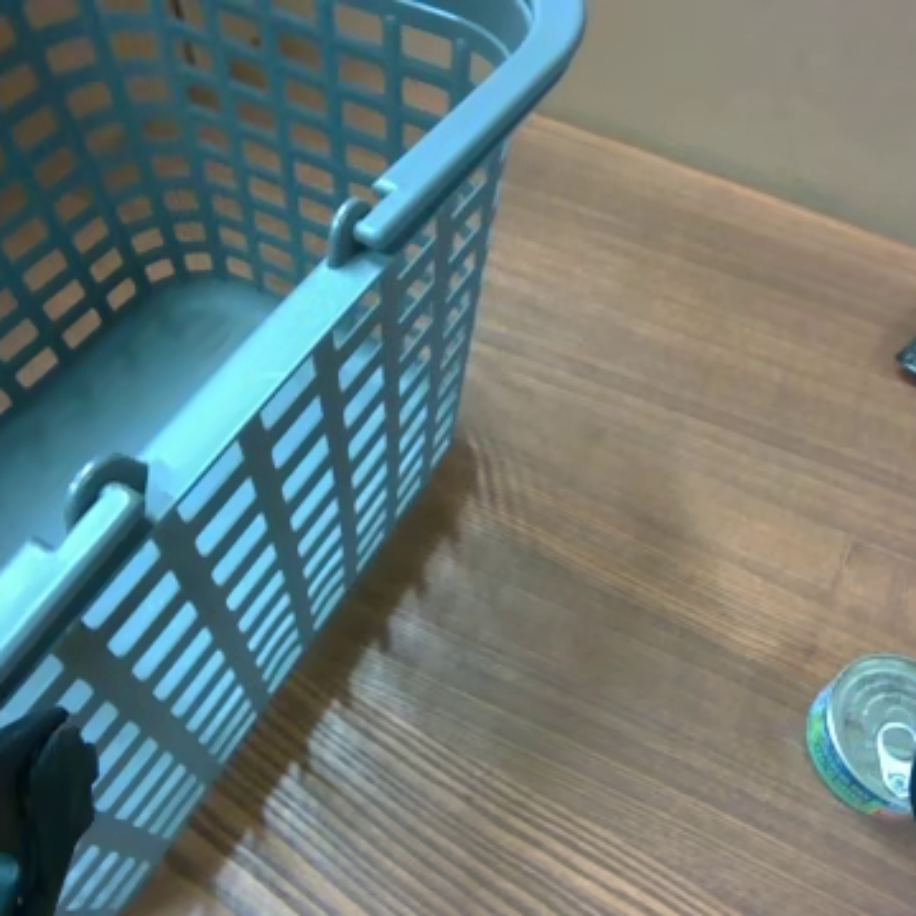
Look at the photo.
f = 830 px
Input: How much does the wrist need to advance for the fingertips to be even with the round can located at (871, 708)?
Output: 24.0 centimetres
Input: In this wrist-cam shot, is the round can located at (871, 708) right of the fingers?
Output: Yes
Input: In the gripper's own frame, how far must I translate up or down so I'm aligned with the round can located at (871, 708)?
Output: Down 21.6 centimetres
